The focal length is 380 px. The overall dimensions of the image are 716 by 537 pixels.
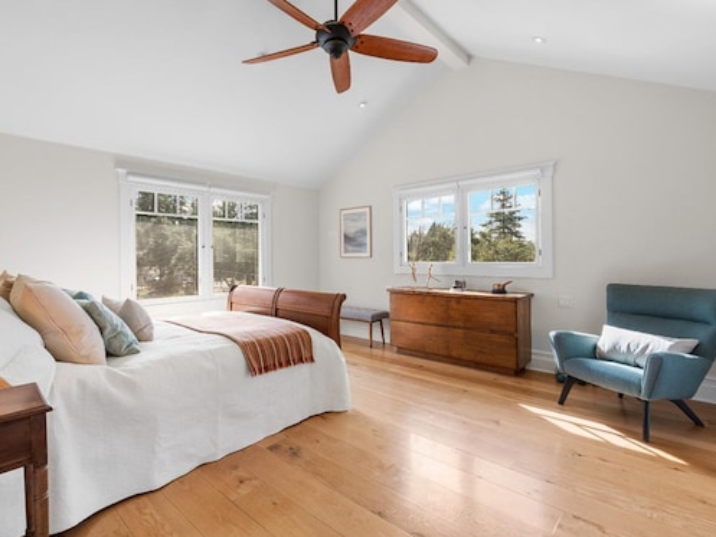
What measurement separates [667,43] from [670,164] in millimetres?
1092

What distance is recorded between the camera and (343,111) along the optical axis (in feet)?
15.0

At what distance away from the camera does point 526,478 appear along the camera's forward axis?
6.70ft

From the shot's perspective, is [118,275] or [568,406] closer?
[568,406]

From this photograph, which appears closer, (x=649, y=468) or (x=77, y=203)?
(x=649, y=468)

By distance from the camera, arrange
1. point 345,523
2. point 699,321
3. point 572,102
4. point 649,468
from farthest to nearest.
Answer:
point 572,102
point 699,321
point 649,468
point 345,523

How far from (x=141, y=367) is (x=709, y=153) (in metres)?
4.27

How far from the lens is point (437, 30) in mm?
3550

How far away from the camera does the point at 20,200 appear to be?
134 inches

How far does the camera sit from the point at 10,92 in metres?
2.98

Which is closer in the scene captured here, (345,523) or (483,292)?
(345,523)

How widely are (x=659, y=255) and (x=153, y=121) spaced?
481cm

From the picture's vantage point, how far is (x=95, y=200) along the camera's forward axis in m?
3.86

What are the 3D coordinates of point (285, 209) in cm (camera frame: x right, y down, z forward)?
(-108, -88, 565)

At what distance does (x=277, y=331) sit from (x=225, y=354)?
429mm

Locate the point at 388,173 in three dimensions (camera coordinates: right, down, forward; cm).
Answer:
(40, -128, 514)

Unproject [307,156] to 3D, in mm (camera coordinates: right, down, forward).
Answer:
(-694, -1530, 5156)

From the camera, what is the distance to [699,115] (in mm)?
3114

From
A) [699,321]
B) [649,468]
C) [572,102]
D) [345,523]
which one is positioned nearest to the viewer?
[345,523]

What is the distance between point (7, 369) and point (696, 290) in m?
4.02

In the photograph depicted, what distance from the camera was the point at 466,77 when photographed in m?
4.38

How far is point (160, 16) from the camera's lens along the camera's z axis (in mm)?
2754

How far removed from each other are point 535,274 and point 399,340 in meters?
1.62
